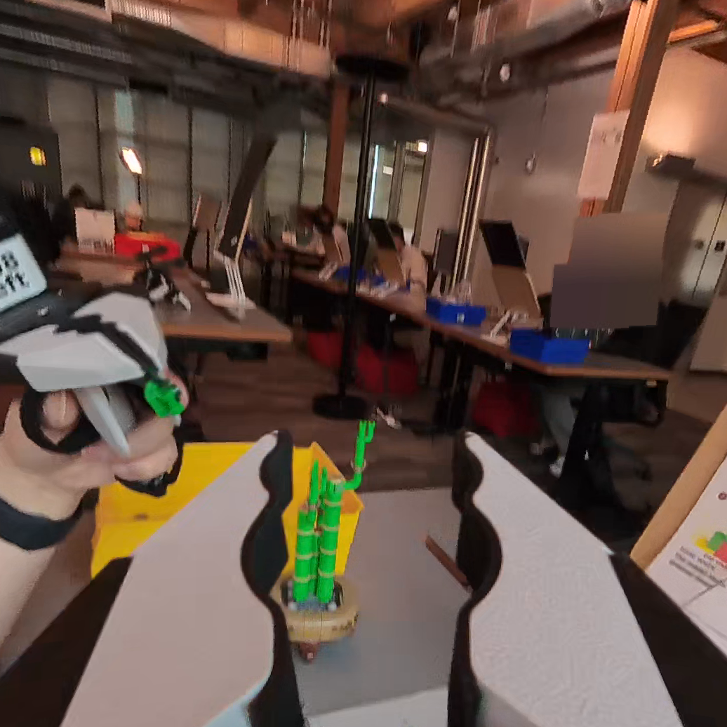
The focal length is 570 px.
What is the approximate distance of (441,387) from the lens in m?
3.708

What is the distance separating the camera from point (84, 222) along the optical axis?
166.24 inches

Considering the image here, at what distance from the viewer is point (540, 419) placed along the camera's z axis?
298.3 centimetres

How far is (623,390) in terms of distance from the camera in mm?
2919

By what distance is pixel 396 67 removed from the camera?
3.324 m

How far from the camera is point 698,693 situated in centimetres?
6.1

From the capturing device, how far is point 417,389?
15.299ft

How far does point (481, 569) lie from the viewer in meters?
0.098

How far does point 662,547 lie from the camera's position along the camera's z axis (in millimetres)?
463
